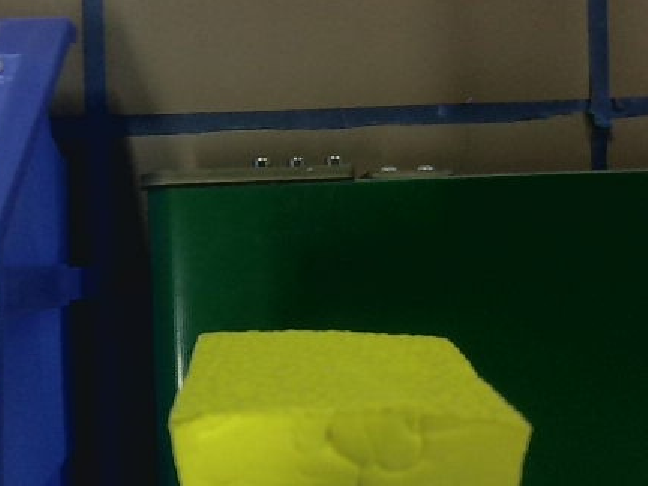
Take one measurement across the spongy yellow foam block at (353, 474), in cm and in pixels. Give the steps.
Actual size ≈ 5.5 cm
Opposite edges: (179, 474), (519, 474)
Size in the image = 519 - 179 = 340 px
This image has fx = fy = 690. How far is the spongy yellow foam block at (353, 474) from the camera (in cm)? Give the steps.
Depth = focal length * actual size / size in the image = 690 * 5.5 / 340 = 11.2 cm
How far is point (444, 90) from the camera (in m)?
0.333
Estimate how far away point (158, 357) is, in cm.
26.2
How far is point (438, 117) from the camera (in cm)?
33.3
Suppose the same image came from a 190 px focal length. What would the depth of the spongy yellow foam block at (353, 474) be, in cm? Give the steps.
Depth = focal length * actual size / size in the image = 190 * 5.5 / 340 = 3.1 cm
